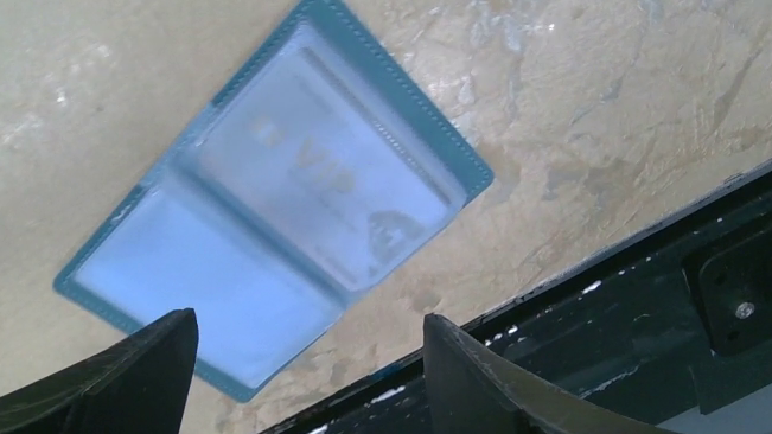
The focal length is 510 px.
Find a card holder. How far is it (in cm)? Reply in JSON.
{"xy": [318, 172], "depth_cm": 20.1}
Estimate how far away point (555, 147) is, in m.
0.217
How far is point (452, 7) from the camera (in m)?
0.186
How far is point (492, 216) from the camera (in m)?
0.227
